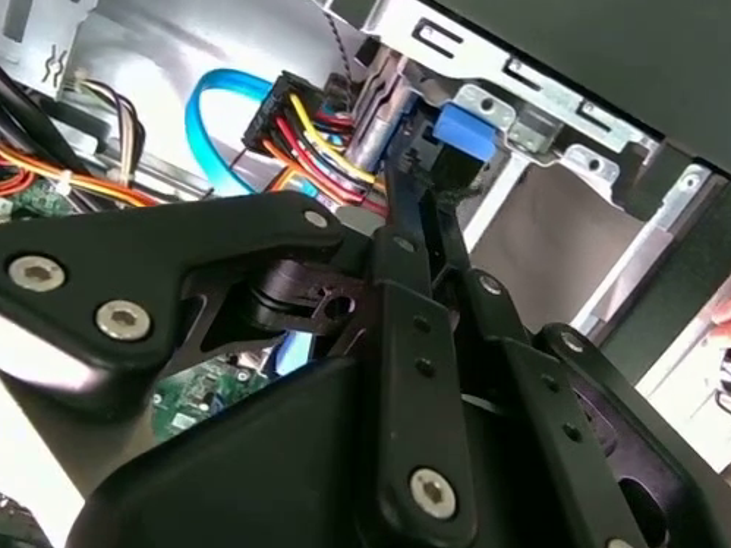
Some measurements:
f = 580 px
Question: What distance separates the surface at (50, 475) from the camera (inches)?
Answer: 2.6 in.

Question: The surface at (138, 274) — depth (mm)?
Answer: 78 mm.

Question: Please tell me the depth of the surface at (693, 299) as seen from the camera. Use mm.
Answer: 164 mm.

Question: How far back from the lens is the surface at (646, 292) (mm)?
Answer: 163 mm.

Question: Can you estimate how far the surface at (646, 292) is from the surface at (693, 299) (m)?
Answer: 0.014 m.

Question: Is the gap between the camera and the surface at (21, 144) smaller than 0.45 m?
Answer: Yes.

